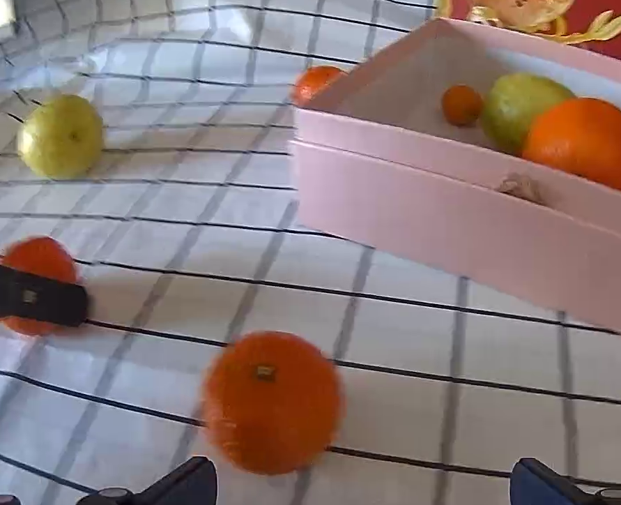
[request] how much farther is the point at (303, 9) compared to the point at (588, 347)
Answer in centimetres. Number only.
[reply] 22.3
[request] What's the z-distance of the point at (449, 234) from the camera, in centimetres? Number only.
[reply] 22.8
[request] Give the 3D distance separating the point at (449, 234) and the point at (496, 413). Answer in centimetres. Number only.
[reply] 8.4
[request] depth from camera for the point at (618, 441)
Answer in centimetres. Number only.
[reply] 16.5
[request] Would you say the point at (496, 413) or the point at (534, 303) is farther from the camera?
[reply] point at (534, 303)
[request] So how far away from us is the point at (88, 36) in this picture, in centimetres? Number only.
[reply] 48.0
